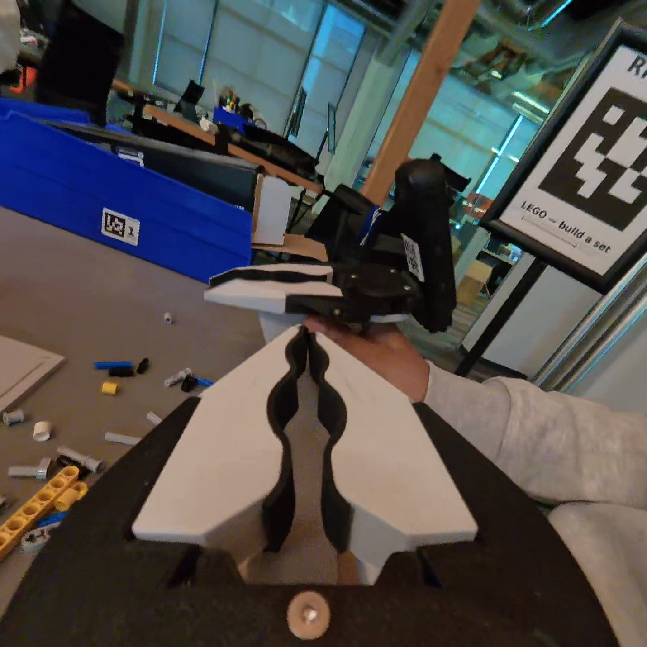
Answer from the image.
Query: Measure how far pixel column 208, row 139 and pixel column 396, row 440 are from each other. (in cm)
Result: Around 171 centimeters, point to point.
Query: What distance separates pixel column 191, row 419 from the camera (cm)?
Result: Approximately 9 centimeters.
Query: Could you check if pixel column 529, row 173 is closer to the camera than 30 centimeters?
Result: nope
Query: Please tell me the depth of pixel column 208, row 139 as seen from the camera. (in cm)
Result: The camera is 155 centimeters from pixel column 208, row 139.
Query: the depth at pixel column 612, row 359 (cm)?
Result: Pixel column 612, row 359 sits about 250 centimeters away.
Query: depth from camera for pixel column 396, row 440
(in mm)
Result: Pixel column 396, row 440 sits about 81 millimeters away.
